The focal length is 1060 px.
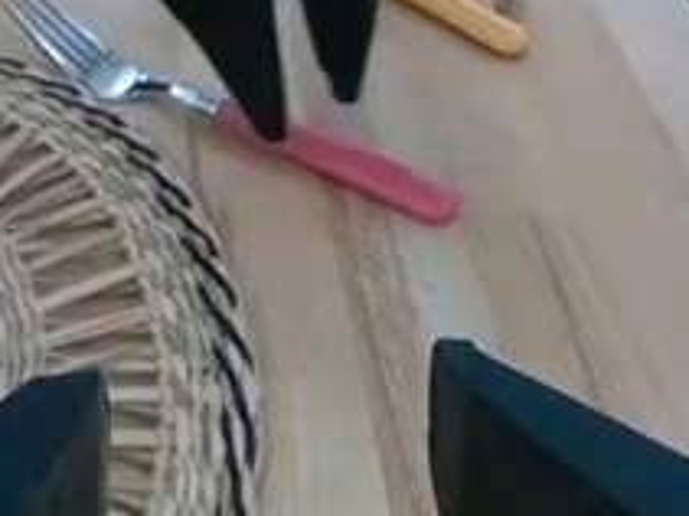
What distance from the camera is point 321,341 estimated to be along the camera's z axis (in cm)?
33.8

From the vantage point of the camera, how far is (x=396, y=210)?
0.38 metres

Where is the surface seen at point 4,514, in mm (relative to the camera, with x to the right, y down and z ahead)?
(-23, 17, 69)

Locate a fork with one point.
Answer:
(230, 119)

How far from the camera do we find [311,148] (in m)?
0.39

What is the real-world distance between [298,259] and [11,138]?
0.12 meters

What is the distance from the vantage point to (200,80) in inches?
16.28

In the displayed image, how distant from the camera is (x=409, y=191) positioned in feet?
1.25

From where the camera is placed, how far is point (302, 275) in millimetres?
356

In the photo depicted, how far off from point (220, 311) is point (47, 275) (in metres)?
0.06

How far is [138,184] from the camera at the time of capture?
0.37 metres

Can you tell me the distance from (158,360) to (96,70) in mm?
145

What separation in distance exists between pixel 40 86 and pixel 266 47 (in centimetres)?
10.8

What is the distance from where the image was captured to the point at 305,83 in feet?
1.38

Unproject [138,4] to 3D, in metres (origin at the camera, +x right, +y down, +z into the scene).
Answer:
(-0.089, -0.109, 0.442)

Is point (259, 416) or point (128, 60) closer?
point (259, 416)
